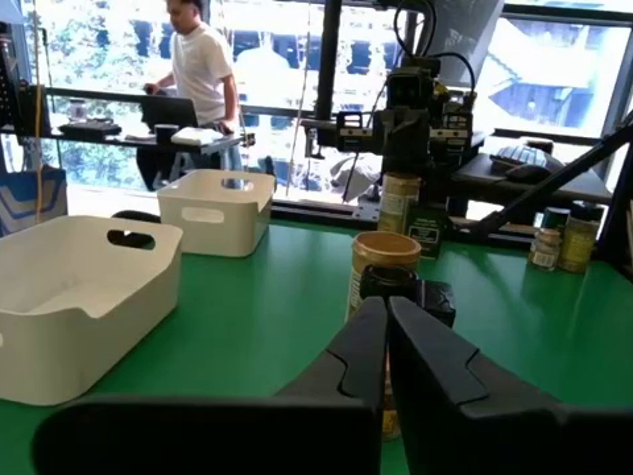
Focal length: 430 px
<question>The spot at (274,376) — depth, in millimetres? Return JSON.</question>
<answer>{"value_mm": 361}</answer>
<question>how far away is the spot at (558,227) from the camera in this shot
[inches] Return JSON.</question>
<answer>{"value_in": 25.3}</answer>
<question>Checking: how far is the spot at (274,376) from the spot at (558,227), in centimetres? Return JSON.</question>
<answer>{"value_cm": 51.5}</answer>
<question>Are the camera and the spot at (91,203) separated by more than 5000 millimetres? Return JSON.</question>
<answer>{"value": false}</answer>
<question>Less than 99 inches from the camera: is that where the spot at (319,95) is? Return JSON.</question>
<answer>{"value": true}</answer>
